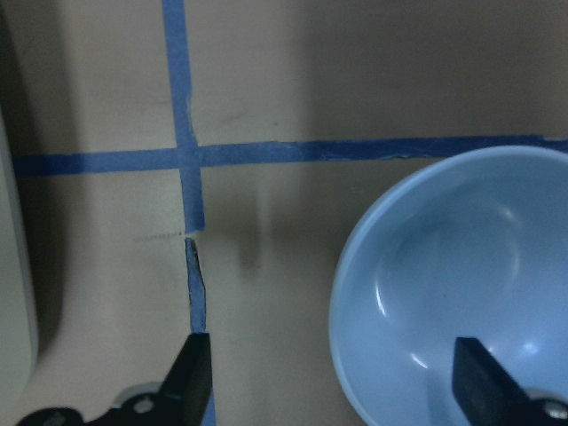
### Is it the spot at pixel (319,374) or the spot at pixel (444,46) that's farther from the camera?
the spot at pixel (319,374)

### Work out how far the spot at pixel (72,106) is from the spot at pixel (417,250). Measure in mm.
roughly 178 mm

### Quick one: depth of the spot at pixel (546,42)? Measure in mm.
roughly 193 mm

### What's the distance to the spot at pixel (72,106) from the camera position? Measure in mm.
roughly 193 mm

### From the camera, how far is the spot at pixel (141,275)? Measure in mm.
roughly 211 mm

